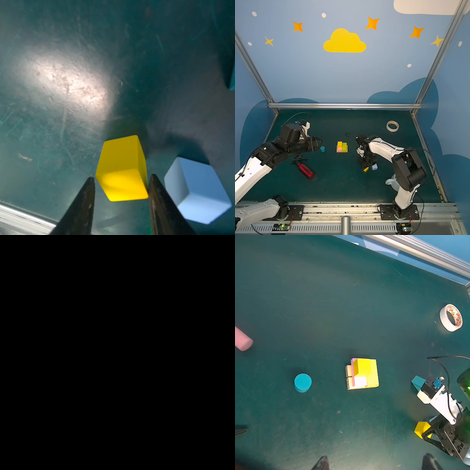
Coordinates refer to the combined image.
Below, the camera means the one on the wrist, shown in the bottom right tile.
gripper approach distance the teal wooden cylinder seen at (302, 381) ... 19.9 centimeters
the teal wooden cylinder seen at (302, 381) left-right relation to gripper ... left
